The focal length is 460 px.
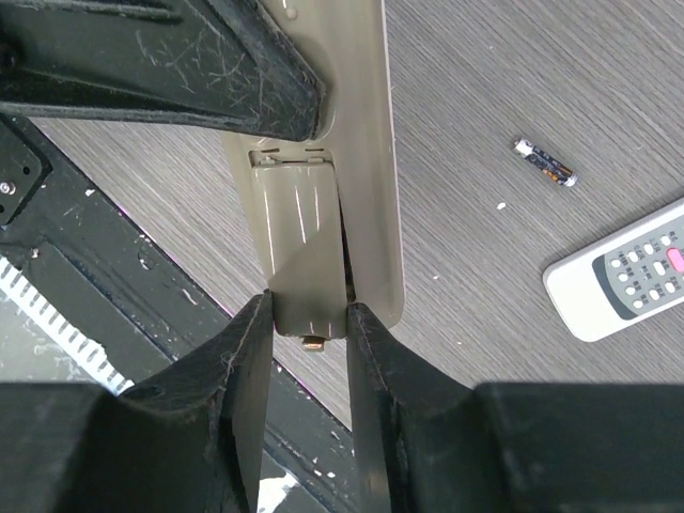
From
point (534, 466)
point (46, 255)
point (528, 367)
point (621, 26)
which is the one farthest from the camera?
point (46, 255)

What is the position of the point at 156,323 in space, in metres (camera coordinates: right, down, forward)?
(-0.145, 0.052, 0.352)

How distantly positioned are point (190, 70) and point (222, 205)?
0.754 feet

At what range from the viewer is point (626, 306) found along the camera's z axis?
0.29 m

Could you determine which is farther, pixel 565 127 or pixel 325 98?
pixel 565 127

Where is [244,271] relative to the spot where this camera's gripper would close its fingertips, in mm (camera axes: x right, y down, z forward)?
(-61, -6, 185)

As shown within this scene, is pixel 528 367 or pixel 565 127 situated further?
pixel 528 367

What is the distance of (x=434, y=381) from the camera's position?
3.27 inches

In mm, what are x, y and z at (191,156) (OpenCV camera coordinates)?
(-107, -71, 322)

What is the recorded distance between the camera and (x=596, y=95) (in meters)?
0.28

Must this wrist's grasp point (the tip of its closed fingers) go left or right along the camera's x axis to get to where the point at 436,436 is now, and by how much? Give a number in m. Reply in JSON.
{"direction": "right", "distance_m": 0.020}

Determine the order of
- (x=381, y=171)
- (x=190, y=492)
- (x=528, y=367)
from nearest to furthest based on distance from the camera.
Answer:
(x=190, y=492) < (x=381, y=171) < (x=528, y=367)

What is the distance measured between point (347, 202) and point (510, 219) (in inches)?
7.92

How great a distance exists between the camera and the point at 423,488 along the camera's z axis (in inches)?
2.16

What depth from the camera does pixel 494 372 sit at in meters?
0.32

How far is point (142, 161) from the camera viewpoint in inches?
12.90

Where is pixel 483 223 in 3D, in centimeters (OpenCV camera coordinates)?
(9.1, -2.1, 30.5)

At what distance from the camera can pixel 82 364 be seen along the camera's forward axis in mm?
368

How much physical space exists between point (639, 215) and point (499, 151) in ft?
0.31

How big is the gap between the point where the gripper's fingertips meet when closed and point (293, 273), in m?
0.02

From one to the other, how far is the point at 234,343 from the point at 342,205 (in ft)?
0.17

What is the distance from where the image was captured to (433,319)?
322 millimetres

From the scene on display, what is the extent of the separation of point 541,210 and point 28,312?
39.7cm

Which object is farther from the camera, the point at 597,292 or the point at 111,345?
the point at 111,345

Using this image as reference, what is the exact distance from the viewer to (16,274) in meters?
0.36

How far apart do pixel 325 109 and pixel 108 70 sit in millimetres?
52

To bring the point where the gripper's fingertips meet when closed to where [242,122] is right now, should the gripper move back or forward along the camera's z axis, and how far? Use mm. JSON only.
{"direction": "back", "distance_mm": 41}
